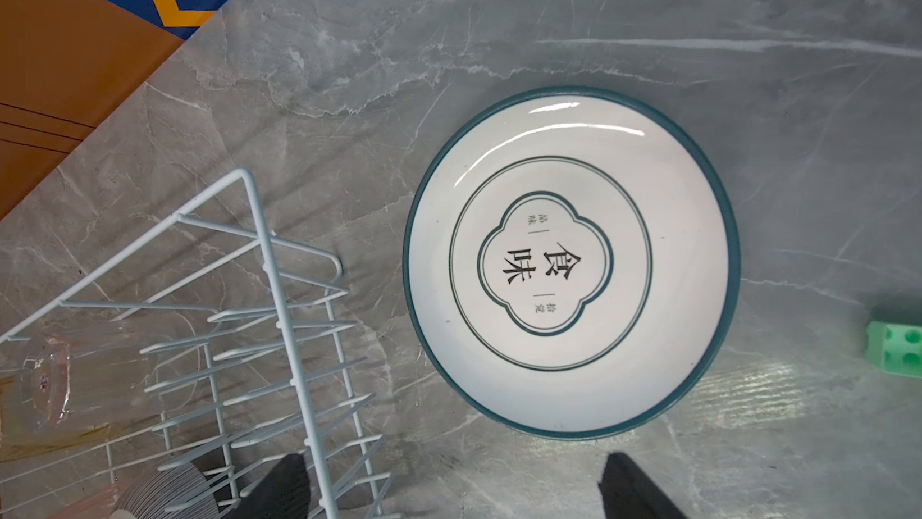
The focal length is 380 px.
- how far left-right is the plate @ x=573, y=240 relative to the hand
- Maybe 66 millimetres right.
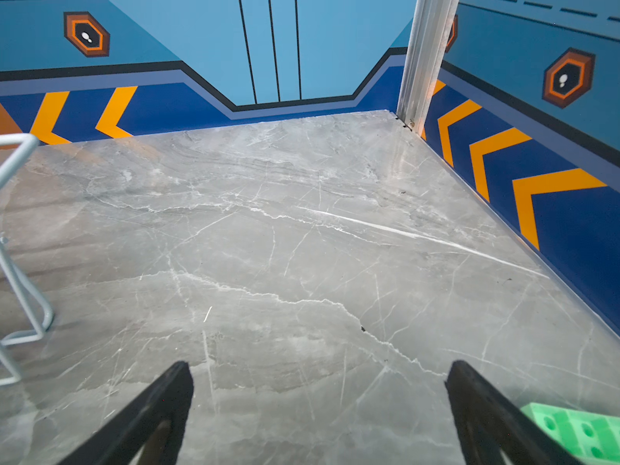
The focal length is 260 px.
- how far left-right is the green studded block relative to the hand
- Maybe 148 millimetres right.
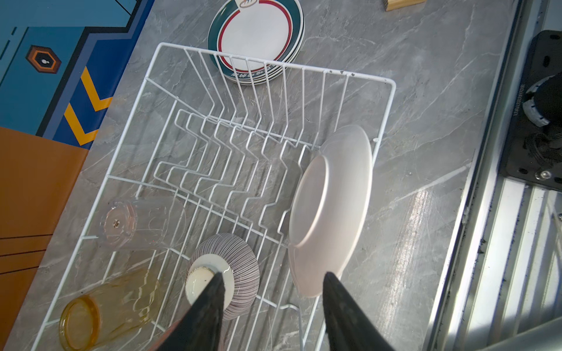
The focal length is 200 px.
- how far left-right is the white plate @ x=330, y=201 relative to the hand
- Maybe 51 millimetres right.
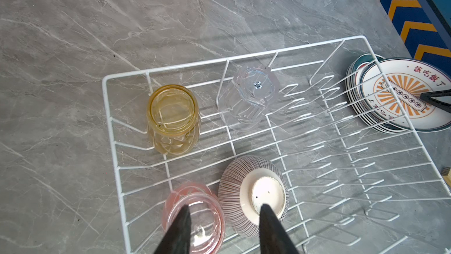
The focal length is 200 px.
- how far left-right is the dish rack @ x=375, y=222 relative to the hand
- Maybe 292 millimetres right.
